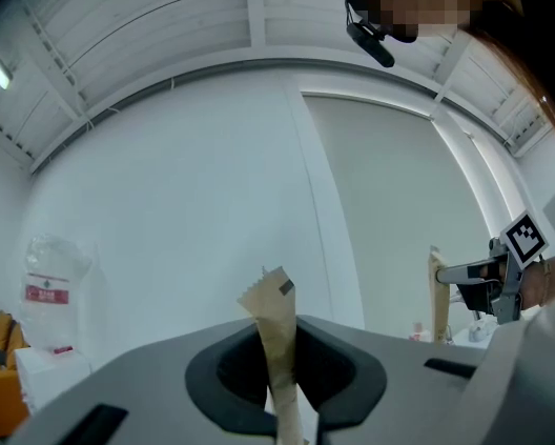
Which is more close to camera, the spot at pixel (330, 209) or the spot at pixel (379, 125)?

the spot at pixel (330, 209)

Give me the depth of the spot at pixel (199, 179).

633 millimeters

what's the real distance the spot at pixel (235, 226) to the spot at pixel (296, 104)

873 millimeters

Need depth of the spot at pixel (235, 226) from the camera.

540 millimeters

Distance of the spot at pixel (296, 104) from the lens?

889 millimeters

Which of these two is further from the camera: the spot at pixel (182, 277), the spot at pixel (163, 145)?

the spot at pixel (163, 145)

